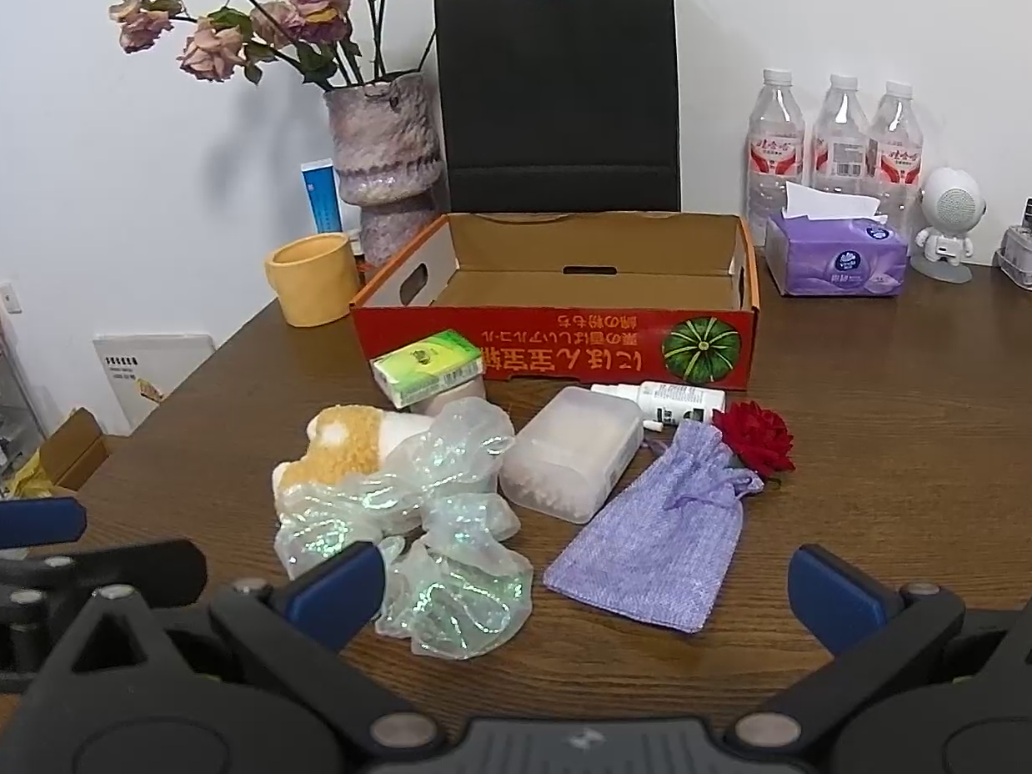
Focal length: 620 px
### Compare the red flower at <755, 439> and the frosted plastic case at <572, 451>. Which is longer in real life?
frosted plastic case

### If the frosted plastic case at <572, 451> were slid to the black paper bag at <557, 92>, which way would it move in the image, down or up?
up

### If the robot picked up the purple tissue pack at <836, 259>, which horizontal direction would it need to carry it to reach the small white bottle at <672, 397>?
left

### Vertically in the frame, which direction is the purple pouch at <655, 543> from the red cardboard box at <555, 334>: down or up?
down

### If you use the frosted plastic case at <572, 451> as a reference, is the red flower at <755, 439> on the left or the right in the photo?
right

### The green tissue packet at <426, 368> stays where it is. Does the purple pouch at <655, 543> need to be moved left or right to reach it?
left

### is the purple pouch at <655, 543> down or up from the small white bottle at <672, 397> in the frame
down

